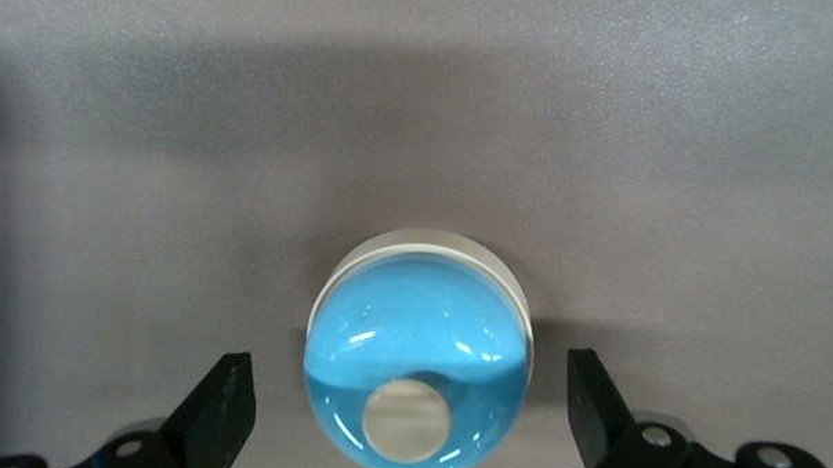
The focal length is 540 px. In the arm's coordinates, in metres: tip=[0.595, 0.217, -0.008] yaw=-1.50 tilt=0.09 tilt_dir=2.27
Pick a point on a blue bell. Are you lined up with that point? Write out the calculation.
Blue bell: pixel (417, 363)
Where the gripper would land: (410, 360)
Offset right in the image ≈ 0.008 m
Offset up in the image ≈ 0.023 m
Image right, in the arm's axes = (cos(yaw), sin(yaw)) = (cos(-1.50), sin(-1.50)) = (0.071, -0.997)
Image up, in the arm's axes = (-sin(yaw), cos(yaw)) = (0.997, 0.071)
Move = offset right × image right + offset up × image up = 0.008 × (0.071, -0.997) + 0.023 × (0.997, 0.071) = (0.023, -0.006) m
Target = tip + move = (0.595, 0.217) + (0.023, -0.006) = (0.618, 0.211) m
Distance to move = √(0.023² + (-0.006)²) = 0.024 m
Lined up (within 0.02 m)? 0.024 ≥ 0.02, so no
